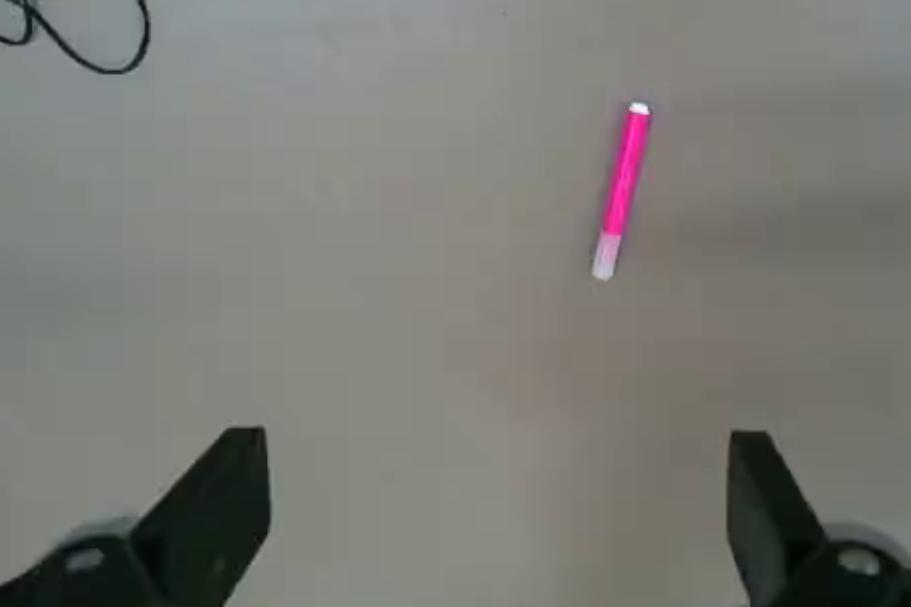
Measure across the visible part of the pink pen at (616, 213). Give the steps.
Real size: about 13.2 cm
Edges: (601, 278), (642, 104)
Apparent size = sqrt((642 - 601)^2 + (278 - 104)^2) = 179 px
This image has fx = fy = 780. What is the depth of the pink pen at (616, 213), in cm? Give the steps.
Depth = focal length * real size / apparent size = 780 * 13.2 / 179 = 57.5 cm
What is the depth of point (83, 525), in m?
0.65
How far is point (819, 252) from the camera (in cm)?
57.9
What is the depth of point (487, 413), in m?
0.61
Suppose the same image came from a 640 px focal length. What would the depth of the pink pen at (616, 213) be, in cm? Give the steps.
Depth = focal length * real size / apparent size = 640 * 13.2 / 179 = 47.2 cm
